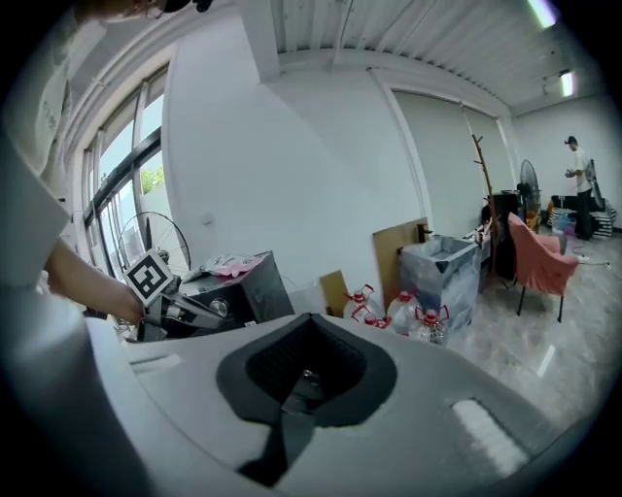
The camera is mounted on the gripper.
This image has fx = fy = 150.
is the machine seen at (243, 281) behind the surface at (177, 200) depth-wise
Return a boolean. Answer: false
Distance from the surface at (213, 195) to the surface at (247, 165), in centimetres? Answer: The Euclidean distance from the surface at (247, 165) to the surface at (213, 195) measures 37.6 cm.
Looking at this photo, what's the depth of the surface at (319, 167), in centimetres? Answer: The distance from the camera to the surface at (319, 167) is 107.8 cm.
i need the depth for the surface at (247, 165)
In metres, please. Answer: The estimated depth of the surface at (247, 165) from the camera is 1.036 m.
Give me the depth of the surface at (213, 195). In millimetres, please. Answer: Relative to the camera, the surface at (213, 195) sits at a depth of 1053 mm.
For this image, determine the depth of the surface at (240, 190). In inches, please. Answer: In camera coordinates, the surface at (240, 190) has a depth of 41.9 in.
